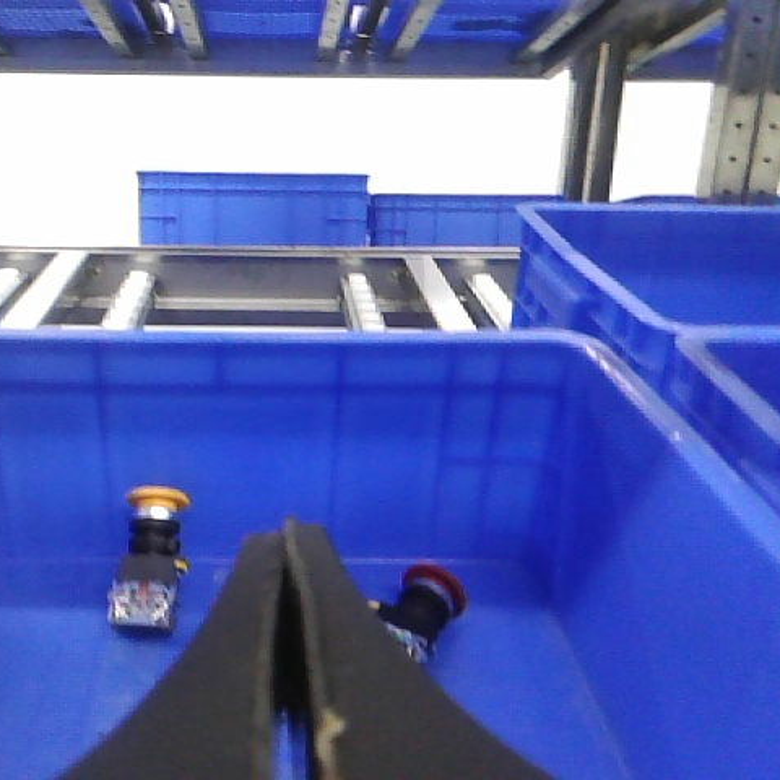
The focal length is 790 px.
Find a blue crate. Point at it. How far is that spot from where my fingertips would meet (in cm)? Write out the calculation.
Where the fingertips would meet: at (285, 589), depth ≈ 11.7 cm
Blue crate: at (233, 210), depth ≈ 109.8 cm
Forward = object depth - fingertip depth = 109.8 - 11.7 = 98.1 cm
Right of the fingertips ≈ -6.7 cm
Down from the fingertips ≈ -25.6 cm
Straight-line distance = √(forward² + right² + down²) = √(98.1² + (-6.7)² + (-25.6)²) = 101.6 cm
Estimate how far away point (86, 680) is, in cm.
40.7
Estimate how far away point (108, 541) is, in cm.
47.7
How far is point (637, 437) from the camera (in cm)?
36.0
